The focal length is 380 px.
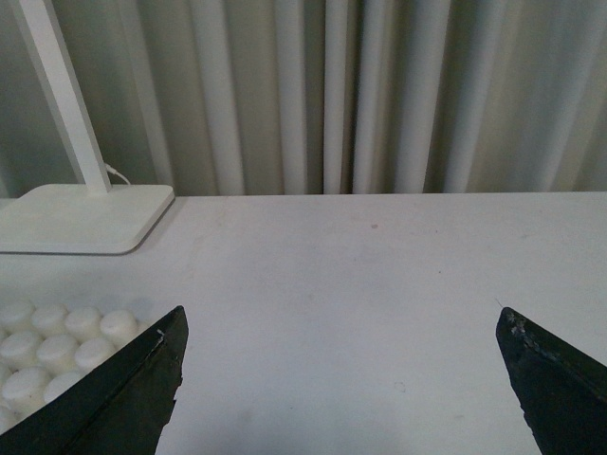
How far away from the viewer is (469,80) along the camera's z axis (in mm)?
518

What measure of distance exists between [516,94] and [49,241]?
657 mm

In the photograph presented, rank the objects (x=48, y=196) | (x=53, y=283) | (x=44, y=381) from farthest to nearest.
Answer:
(x=48, y=196)
(x=53, y=283)
(x=44, y=381)

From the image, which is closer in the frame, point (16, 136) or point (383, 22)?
point (383, 22)

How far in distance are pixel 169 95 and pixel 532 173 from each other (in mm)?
579

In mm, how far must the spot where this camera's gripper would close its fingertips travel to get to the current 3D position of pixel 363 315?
265

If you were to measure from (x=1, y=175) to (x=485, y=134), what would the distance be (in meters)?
0.761

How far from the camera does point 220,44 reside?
49.4cm

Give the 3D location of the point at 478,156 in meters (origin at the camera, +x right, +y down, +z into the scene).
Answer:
(0.272, -0.117, 0.585)

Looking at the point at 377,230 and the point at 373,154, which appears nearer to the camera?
the point at 377,230

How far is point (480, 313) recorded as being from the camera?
35.4 centimetres

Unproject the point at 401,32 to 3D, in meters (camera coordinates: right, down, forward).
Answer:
(0.129, -0.263, 0.495)

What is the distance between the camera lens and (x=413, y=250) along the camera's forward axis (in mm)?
448

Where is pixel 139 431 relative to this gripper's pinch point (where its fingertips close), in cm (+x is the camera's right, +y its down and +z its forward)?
(-4.1, 1.8, -2.4)

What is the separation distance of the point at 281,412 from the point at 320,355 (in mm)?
60

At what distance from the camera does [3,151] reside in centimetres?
59.6

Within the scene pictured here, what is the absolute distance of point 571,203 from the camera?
547 millimetres

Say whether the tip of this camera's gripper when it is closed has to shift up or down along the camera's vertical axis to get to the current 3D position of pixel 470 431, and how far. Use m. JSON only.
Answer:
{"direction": "down", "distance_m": 0.113}

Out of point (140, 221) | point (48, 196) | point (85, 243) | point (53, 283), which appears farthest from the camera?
point (48, 196)

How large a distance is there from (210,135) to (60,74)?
0.201m

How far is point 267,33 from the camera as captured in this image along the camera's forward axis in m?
0.504

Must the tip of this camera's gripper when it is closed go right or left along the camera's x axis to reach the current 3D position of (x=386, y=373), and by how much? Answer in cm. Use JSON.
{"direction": "right", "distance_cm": 5.7}

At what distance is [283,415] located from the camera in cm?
26.7

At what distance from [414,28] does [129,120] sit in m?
0.431

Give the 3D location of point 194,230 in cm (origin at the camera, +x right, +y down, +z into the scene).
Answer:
(-14.3, -0.2, 49.5)

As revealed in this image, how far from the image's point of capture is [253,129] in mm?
579

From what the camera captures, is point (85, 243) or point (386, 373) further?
point (85, 243)
